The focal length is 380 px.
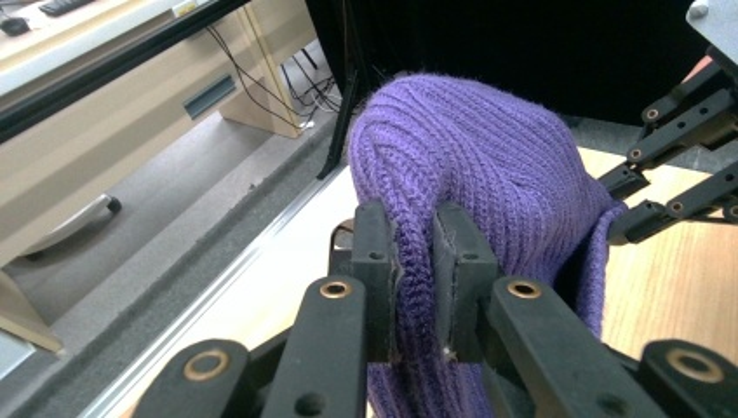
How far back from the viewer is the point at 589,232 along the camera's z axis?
0.612 feet

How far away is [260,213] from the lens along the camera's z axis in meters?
1.379

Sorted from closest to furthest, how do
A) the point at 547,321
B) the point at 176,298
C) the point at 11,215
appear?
the point at 547,321, the point at 11,215, the point at 176,298

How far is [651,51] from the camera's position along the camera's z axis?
41.71 inches

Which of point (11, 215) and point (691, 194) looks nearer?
point (691, 194)

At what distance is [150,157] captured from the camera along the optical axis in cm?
121.4

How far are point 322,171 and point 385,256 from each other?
140.2 centimetres

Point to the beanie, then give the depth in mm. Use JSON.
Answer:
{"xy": [488, 166], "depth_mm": 127}

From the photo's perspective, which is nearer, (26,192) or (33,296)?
(26,192)

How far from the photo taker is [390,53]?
1.612 m

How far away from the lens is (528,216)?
0.123 m

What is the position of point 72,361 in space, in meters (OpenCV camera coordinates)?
(-0.885, 0.453, 1.116)

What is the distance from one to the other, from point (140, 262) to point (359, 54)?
1.069m

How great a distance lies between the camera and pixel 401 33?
1.528m

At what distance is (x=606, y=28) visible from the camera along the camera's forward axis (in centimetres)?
108.7

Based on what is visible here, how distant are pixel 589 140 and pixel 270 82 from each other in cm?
118.5

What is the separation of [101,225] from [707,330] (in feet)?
5.999

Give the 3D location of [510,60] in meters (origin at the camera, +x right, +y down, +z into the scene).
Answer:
(0.502, -0.530, 1.335)
